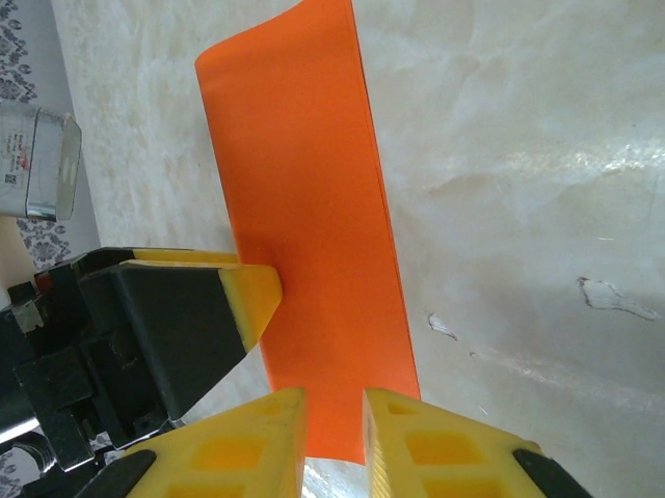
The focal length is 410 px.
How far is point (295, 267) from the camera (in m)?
0.187
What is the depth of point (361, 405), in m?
0.179
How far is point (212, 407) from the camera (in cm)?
34.6
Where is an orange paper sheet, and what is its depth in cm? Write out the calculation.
Location: (285, 93)
Edges: (271, 21), (349, 460)
Span in pixels = sqrt((349 - 271)^2 + (460 - 21)^2) = 446 px
Physical span: about 20.3 cm
Distance = focal length * physical span / span in pixels = 410 * 20.3 / 446 = 18.7 cm
